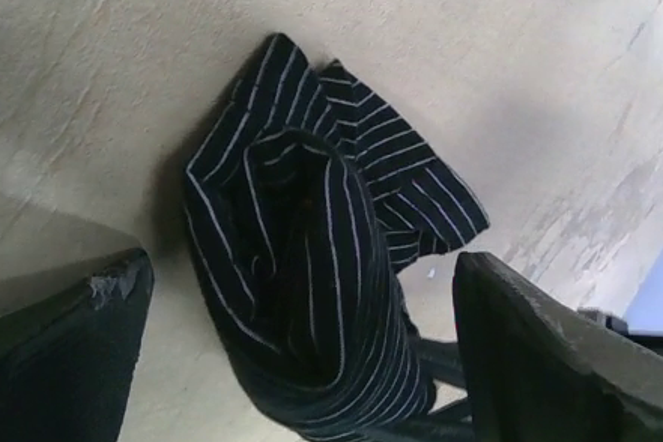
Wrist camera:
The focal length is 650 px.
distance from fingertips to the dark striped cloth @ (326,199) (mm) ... 16
